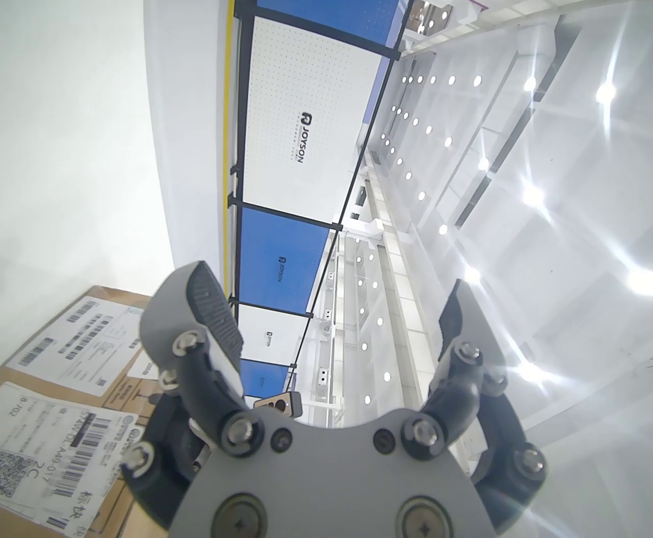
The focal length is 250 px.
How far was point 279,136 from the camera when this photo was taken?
2.06 metres

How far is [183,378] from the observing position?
6.9 centimetres

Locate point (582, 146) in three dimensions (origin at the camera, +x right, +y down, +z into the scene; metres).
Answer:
(4.000, -1.963, 3.565)

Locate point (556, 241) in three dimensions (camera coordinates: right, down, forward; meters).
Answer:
(3.805, -0.471, 3.993)

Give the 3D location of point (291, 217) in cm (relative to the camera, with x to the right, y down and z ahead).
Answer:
(-43.2, -52.4, 249.6)

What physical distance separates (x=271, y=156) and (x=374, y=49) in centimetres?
112.4

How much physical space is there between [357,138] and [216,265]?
180.4 centimetres

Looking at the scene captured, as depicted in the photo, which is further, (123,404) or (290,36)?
(290,36)

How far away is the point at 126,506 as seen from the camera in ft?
0.48

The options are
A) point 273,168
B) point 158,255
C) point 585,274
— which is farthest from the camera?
point 585,274

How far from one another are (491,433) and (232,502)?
0.241ft

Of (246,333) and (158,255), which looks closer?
(158,255)

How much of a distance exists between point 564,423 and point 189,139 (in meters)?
5.88

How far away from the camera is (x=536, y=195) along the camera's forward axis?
4.31 metres

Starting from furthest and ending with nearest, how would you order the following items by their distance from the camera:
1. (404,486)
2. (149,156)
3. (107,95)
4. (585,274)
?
1. (585,274)
2. (149,156)
3. (107,95)
4. (404,486)

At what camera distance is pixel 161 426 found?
71mm

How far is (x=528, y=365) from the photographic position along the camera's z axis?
13.471ft

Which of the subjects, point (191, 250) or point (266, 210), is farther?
point (266, 210)

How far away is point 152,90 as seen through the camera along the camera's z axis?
107.2cm

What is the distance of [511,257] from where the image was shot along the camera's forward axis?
4.67 m

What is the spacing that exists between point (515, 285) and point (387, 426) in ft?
18.54

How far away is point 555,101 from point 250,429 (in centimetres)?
620.4

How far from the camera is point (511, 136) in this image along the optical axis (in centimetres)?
478.4
